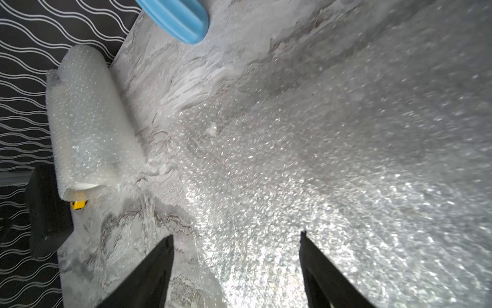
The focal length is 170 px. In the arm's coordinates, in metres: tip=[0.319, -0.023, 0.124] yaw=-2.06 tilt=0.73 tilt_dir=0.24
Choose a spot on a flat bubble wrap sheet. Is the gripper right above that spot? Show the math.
Flat bubble wrap sheet: at (319, 160)
Where the gripper would land: (292, 205)
Gap right in the image: about 0.029 m
Gap up in the image: about 0.048 m
Image right, in the arm's axes = (cos(yaw), sin(yaw)) = (cos(-2.06), sin(-2.06)) = (-0.470, -0.883)
Image up, in the arm's axes = (-sin(yaw), cos(yaw)) = (0.883, -0.470)
Move = gap right * image right + gap up * image up = 0.029 * (-0.470, -0.883) + 0.048 * (0.883, -0.470) = (0.029, -0.048) m
Target = tip + move = (0.319, -0.023) + (0.029, -0.048) = (0.348, -0.071) m
Length of the move = sqrt(0.029^2 + (-0.048)^2) = 0.056 m
Lined up (within 0.02 m)? 0.056 >= 0.02, so no
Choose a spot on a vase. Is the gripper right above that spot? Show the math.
Vase: at (175, 18)
Where the gripper would land: (292, 205)
Gap right in the image: about -0.133 m
Gap up in the image: about 0.218 m
Image right, in the arm's axes = (cos(yaw), sin(yaw)) = (cos(-2.06), sin(-2.06)) = (-0.470, -0.883)
Image up, in the arm's axes = (-sin(yaw), cos(yaw)) = (0.883, -0.470)
Move = gap right * image right + gap up * image up = -0.133 * (-0.470, -0.883) + 0.218 * (0.883, -0.470) = (0.255, 0.015) m
Target = tip + move = (0.319, -0.023) + (0.255, 0.015) = (0.574, -0.008) m
Length of the move = sqrt(0.255^2 + 0.015^2) = 0.255 m
Lined up (within 0.02 m)? 0.255 >= 0.02, so no
